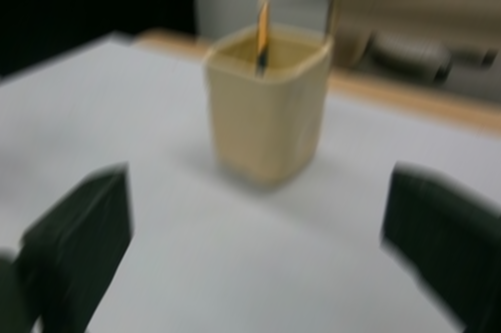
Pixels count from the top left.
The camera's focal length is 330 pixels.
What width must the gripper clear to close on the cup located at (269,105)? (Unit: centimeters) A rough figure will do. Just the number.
9

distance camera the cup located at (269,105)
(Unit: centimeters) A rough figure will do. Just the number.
23

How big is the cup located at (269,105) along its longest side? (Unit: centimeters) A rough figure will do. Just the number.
13

